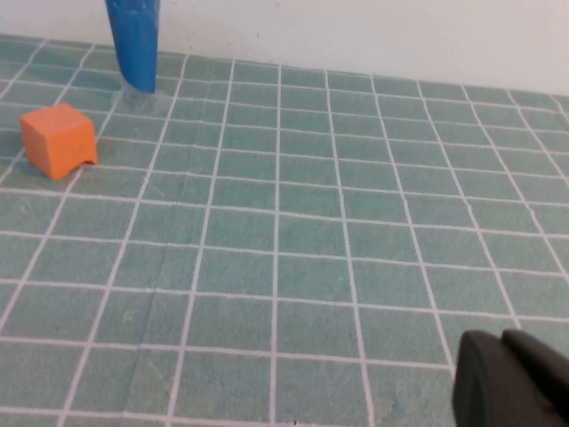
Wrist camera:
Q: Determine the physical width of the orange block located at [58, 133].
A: Around 0.047 metres
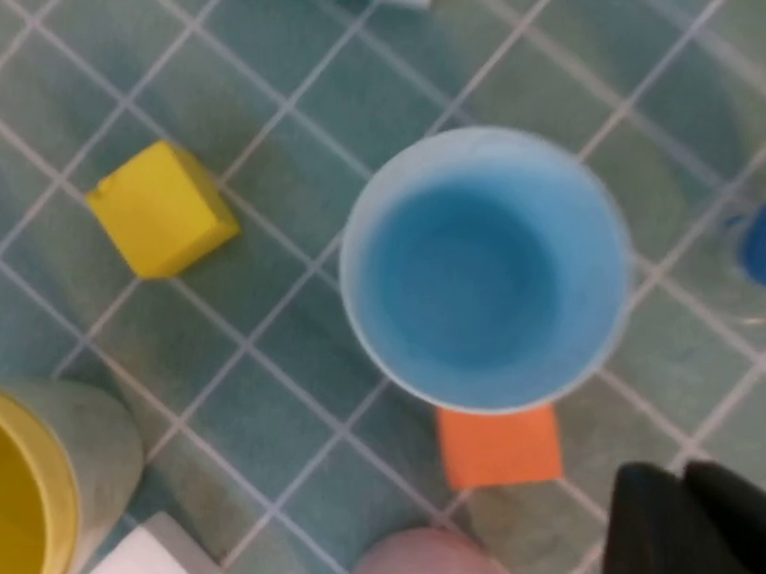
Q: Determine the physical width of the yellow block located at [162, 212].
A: Around 0.040 metres
